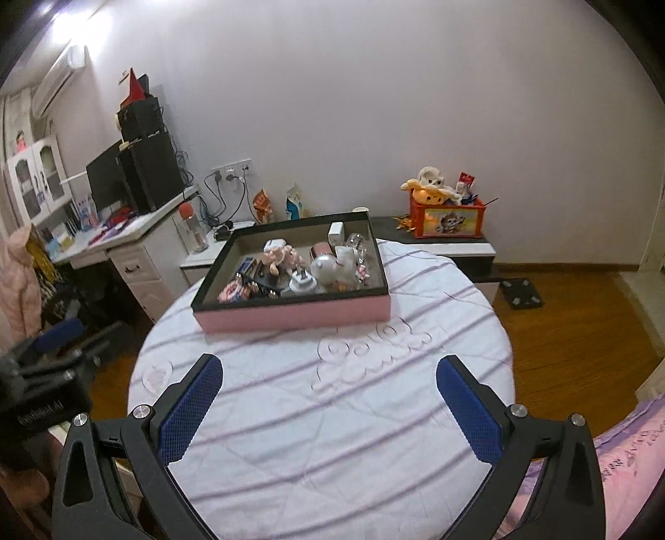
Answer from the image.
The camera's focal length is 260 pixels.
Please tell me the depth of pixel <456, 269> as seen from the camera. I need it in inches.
15.7 in
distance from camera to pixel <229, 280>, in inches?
18.1 in
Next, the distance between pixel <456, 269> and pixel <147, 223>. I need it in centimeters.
115.5 cm
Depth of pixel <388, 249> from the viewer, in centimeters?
47.4 cm
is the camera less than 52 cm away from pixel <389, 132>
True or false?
False
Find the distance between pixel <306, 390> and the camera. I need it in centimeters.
27.6 cm
